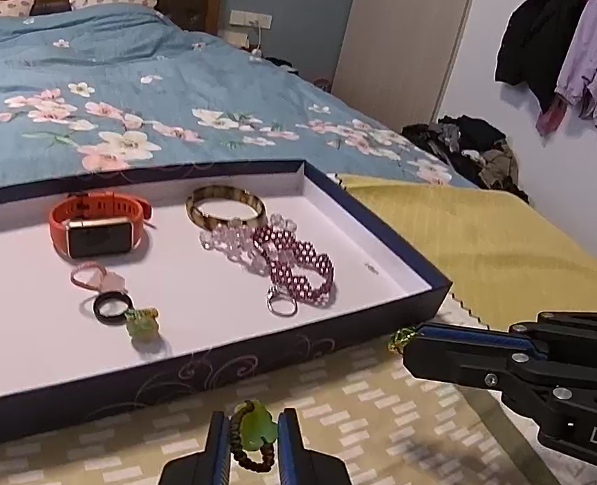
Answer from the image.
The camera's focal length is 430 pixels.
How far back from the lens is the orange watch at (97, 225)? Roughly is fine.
about 24 centimeters
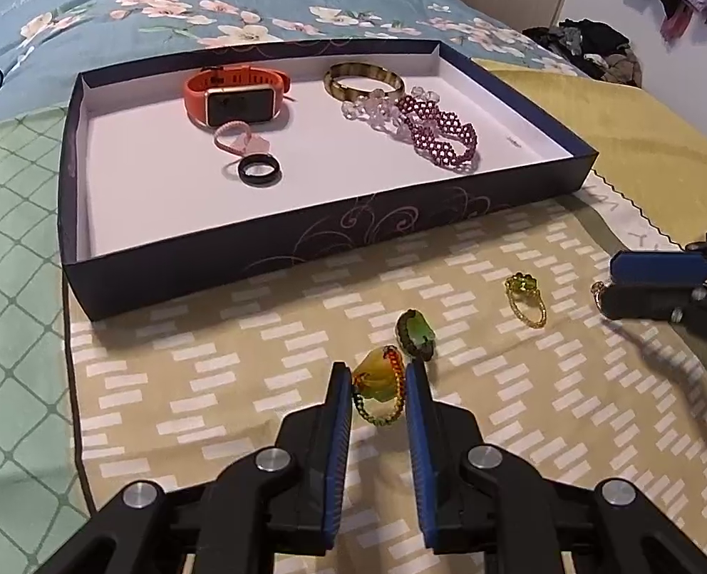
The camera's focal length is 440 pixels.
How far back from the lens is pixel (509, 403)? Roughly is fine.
about 15 centimeters
